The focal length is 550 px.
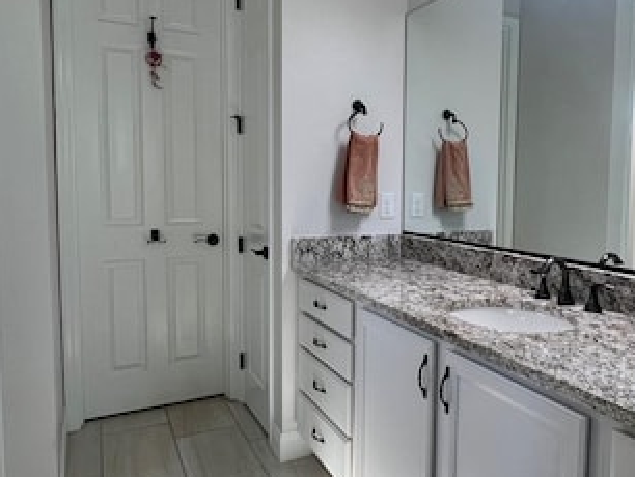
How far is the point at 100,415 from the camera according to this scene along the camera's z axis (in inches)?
119

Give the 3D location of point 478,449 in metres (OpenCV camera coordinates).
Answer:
(0.38, 0.49, 1.25)

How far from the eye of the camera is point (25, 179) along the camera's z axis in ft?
6.38

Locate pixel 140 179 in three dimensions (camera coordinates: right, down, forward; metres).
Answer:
(-0.83, -0.30, 2.95)

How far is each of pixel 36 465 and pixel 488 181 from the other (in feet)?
6.08

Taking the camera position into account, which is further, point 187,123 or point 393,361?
point 187,123

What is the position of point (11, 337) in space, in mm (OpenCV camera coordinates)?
(-930, 308, 1988)

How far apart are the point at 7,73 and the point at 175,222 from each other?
1226 millimetres

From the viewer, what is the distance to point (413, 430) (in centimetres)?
152

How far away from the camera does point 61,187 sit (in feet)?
9.18

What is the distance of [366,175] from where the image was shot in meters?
2.35

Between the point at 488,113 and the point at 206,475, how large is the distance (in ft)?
6.14

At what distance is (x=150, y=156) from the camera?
2.95 m

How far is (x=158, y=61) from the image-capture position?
9.47ft

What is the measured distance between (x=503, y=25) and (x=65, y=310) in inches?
91.7

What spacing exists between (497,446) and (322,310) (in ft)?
3.41

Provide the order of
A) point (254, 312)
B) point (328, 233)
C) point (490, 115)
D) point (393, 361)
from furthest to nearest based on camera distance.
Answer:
1. point (254, 312)
2. point (328, 233)
3. point (490, 115)
4. point (393, 361)

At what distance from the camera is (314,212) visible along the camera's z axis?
2401mm

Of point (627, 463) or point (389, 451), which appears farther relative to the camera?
point (389, 451)

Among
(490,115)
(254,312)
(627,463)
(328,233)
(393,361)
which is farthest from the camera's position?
(254,312)

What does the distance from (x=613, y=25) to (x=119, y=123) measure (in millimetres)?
2281

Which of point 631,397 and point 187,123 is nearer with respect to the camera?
point 631,397

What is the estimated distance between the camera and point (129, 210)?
295cm
